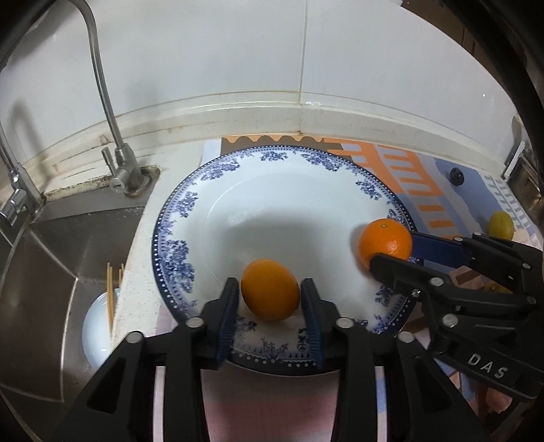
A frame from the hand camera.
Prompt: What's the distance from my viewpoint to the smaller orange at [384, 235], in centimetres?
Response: 12.1 centimetres

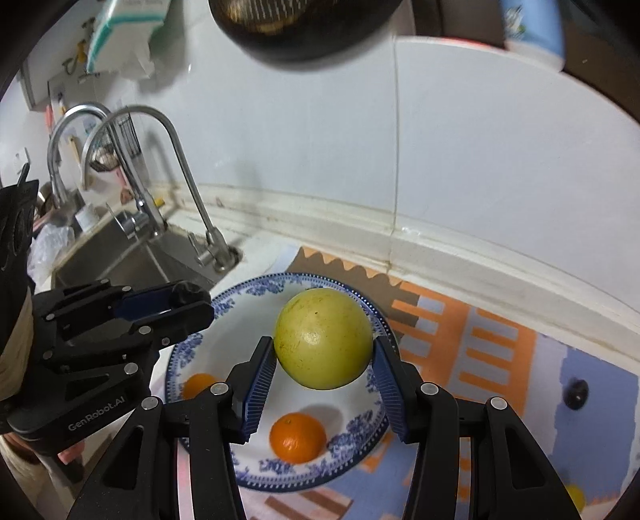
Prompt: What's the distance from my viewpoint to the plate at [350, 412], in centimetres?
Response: 16.9 centimetres

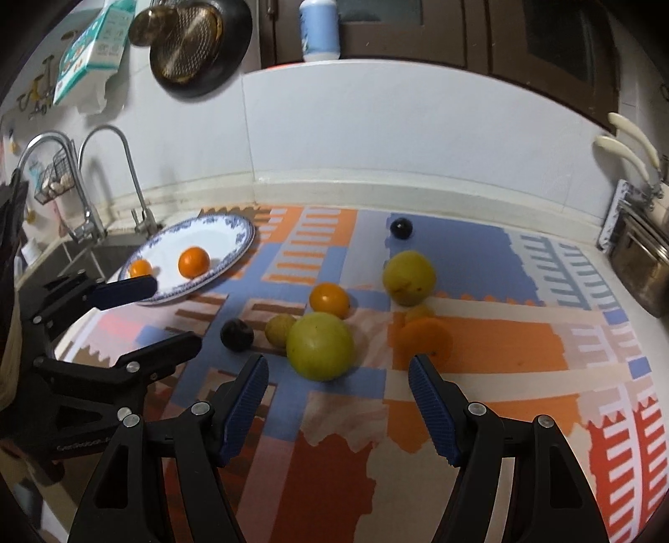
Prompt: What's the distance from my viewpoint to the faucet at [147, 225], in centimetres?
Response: 40.1 centimetres

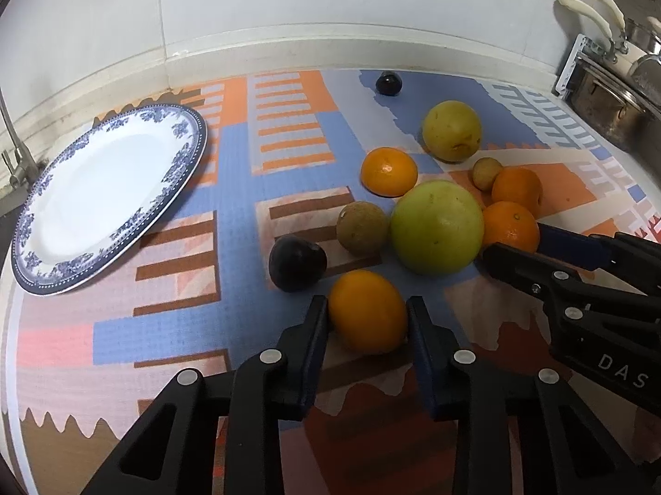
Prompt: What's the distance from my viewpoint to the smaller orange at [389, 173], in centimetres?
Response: 16.9 centimetres

